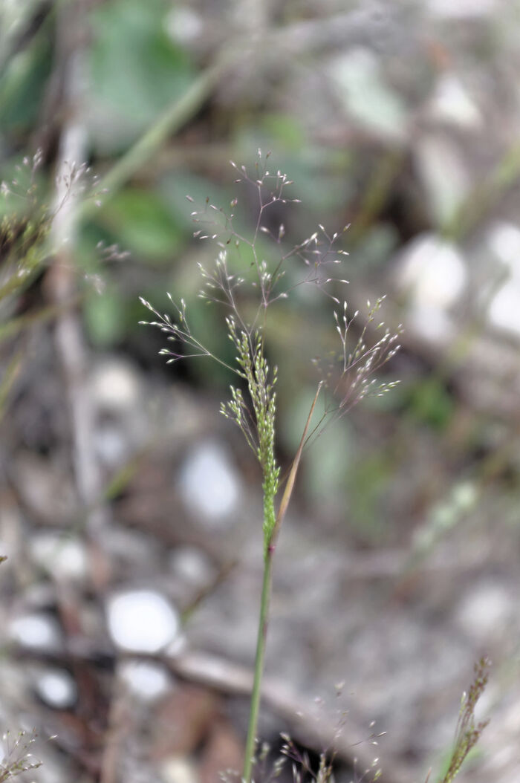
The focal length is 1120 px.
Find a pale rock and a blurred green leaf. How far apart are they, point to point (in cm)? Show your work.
Pale rock: at (431, 284), depth ≈ 33.0 cm
Blurred green leaf: at (141, 223), depth ≈ 31.1 cm
Difference across the image ≈ 8.5 cm
Depth difference = 33.0 - 31.1 = 1.9 cm
Total distance = √(difference across the image² + depth difference²) = √(8.5² + 1.9²) = 8.7 cm
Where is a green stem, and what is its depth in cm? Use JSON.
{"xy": [162, 129], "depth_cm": 26.4}
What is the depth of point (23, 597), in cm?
25.4
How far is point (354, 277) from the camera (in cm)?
33.3
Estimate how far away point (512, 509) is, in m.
0.301
